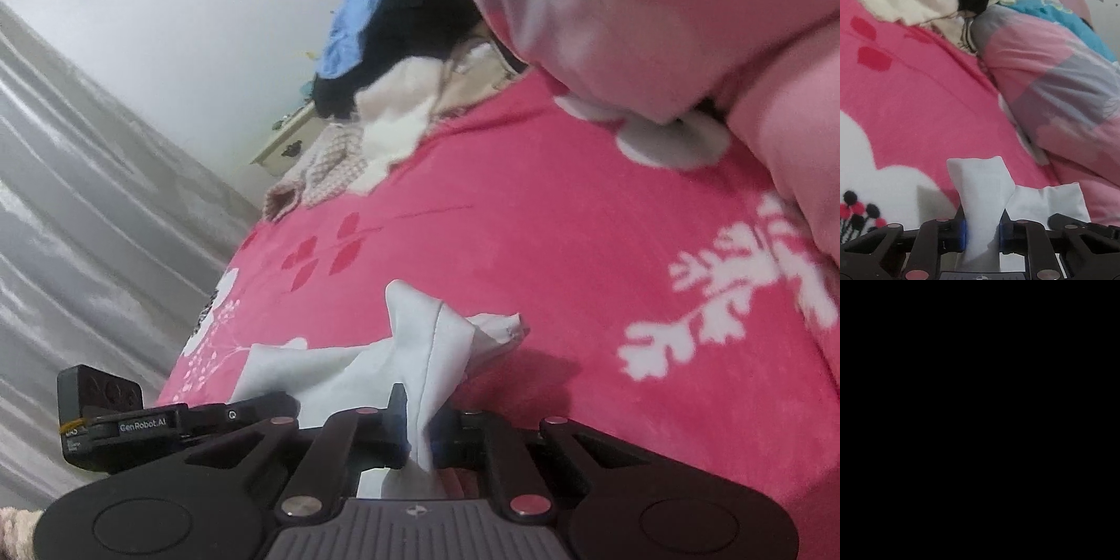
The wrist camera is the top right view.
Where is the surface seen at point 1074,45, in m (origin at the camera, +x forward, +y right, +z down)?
(0.380, 0.182, -0.188)

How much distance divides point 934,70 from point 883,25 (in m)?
0.110

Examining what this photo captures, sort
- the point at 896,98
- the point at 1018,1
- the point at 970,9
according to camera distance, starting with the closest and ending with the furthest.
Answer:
the point at 896,98, the point at 970,9, the point at 1018,1

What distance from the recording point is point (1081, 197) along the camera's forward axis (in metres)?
0.241

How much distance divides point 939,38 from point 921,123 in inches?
9.61

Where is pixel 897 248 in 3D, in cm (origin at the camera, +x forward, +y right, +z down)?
(7.7, -3.3, 4.2)

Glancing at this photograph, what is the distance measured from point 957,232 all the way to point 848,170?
0.309 feet

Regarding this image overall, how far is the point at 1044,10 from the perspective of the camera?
1.767 feet

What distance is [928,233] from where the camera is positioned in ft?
0.276

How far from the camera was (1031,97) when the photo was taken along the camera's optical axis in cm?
40.1

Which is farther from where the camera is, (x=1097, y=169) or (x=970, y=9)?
(x=970, y=9)

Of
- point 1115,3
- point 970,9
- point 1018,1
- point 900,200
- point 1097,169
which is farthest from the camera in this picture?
point 1115,3

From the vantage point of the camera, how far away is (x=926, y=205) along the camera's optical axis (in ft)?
0.554

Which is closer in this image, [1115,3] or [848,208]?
[848,208]

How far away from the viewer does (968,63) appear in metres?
0.416

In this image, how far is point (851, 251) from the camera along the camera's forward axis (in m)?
0.065

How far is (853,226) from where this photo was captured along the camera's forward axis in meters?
0.115

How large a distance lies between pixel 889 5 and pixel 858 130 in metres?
0.284

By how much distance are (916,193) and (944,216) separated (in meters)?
0.031

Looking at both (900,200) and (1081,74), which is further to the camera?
(1081,74)

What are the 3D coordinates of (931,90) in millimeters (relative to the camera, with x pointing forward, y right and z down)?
(276, -62, -63)

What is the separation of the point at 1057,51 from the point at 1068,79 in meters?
0.066

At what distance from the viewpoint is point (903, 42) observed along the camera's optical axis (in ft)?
0.969
